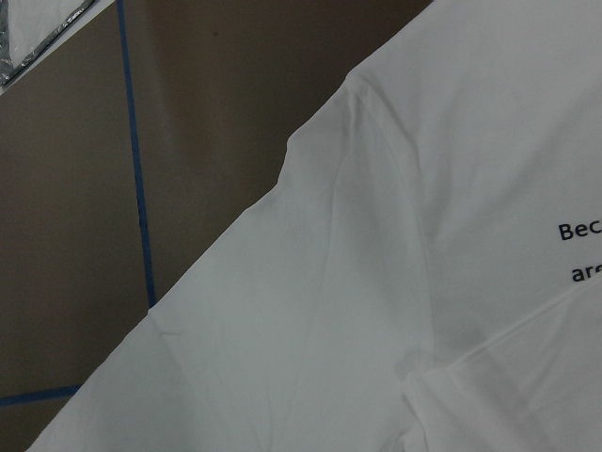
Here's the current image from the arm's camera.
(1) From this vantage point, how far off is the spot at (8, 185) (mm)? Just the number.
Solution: 561
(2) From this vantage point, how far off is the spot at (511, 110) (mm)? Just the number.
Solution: 258
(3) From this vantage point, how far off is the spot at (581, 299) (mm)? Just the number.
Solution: 230
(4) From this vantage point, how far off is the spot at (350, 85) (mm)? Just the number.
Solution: 315
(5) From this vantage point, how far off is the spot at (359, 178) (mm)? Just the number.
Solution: 303
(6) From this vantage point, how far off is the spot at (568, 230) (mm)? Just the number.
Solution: 237
